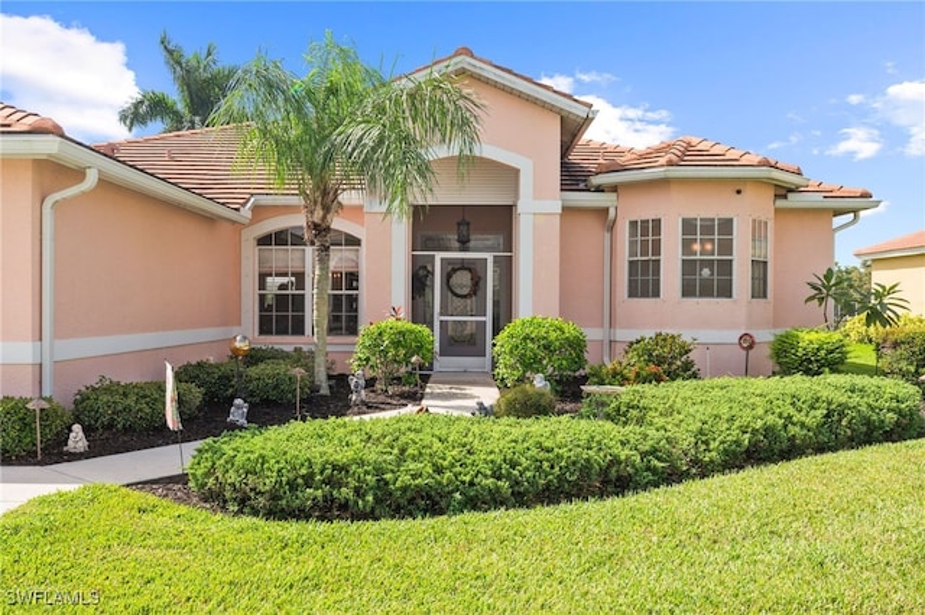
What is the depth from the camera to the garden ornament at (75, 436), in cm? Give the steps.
Opposite edges: (77, 422), (77, 453)
Real size parallel to the image plane ≈ 35.4 cm
Size in the image = 453 − 422 = 31 px
Focal length ≈ 560 px
Depth = focal length × real size / size in the image = 560 × 35.4 / 31 = 639.5 cm
